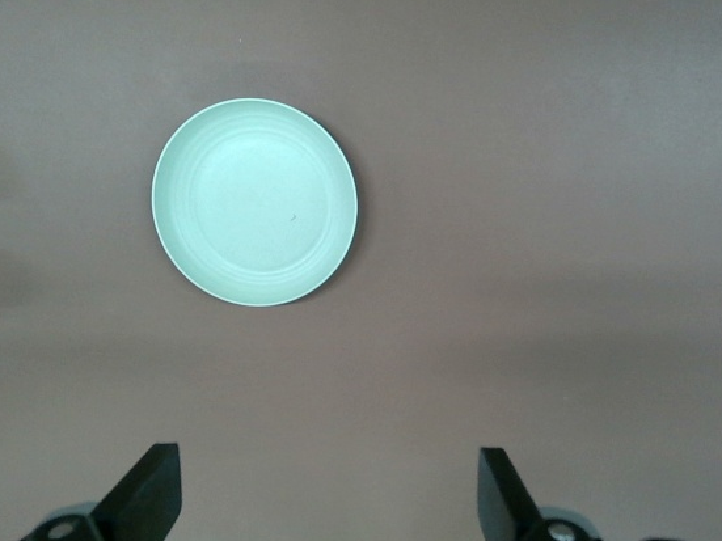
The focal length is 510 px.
L/R offset from the fingertips to the pale green plate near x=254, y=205 = left: 0.112m
the pale green plate ahead of fingertips along the gripper's pointing direction = 0.422m
wrist frame vert delta from the tool axis to the pale green plate = up: 0.089m
